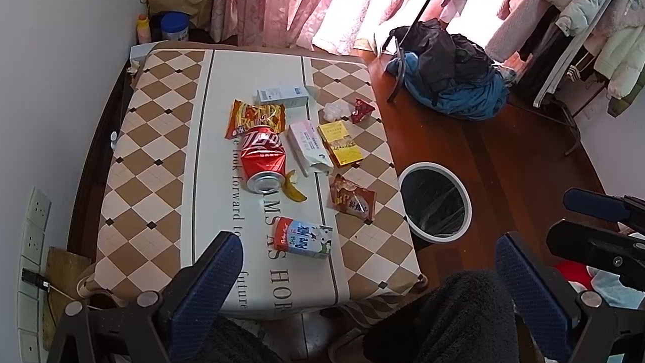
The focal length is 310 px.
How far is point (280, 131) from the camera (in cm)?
58.5
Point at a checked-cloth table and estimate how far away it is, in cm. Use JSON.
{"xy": [149, 155], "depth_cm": 46.0}
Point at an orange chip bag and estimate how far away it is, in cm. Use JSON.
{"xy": [255, 115], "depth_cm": 57.0}
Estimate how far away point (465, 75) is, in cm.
134.0
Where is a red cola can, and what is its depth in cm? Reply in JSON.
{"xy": [263, 157], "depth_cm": 49.8}
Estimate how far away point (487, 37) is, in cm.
156.8
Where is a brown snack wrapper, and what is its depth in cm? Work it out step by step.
Position in the image: (352, 198)
Edge pixels: (330, 188), (374, 210)
Span in pixels = √((374 − 330)² + (210 − 188)²) = 49 px
Real span ≈ 9.0 cm
Distance from the camera = focal length × real span / span in pixels = 310 × 9.0 / 49 = 56.9 cm
